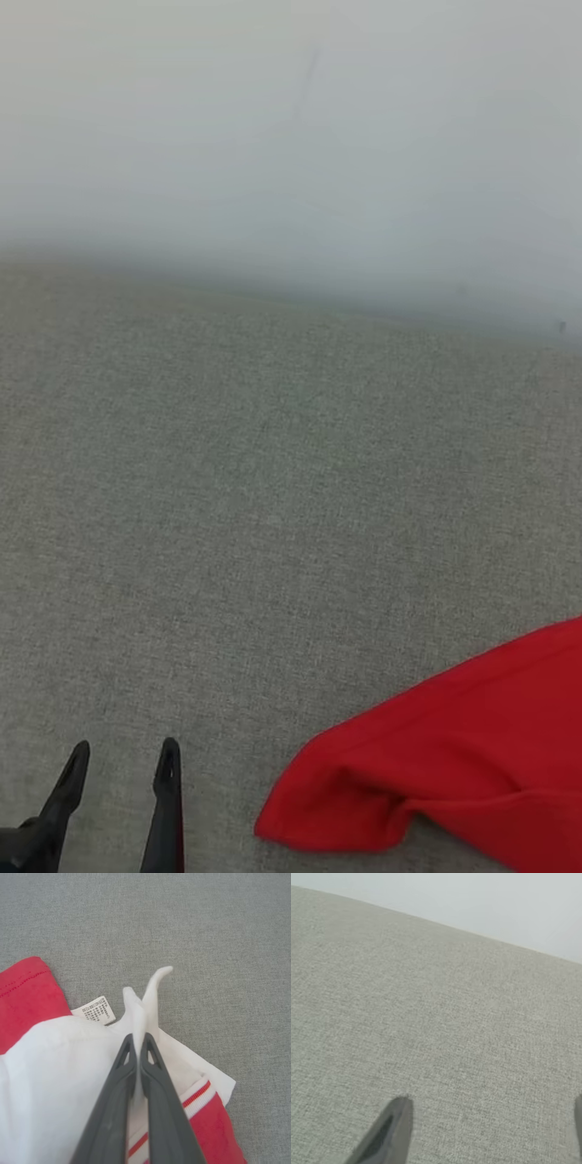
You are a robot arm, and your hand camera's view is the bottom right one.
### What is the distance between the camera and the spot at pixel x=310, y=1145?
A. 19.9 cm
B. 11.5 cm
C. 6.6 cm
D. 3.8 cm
A

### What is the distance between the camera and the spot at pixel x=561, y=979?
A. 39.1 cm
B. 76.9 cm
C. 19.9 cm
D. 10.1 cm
A

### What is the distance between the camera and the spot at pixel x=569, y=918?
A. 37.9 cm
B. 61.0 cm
B

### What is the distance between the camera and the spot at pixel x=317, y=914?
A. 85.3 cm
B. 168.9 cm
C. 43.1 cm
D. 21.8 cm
C

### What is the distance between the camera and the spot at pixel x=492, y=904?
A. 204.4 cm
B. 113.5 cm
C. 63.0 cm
C

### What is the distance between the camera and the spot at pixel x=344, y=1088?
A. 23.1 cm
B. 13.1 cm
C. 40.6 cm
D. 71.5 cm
A

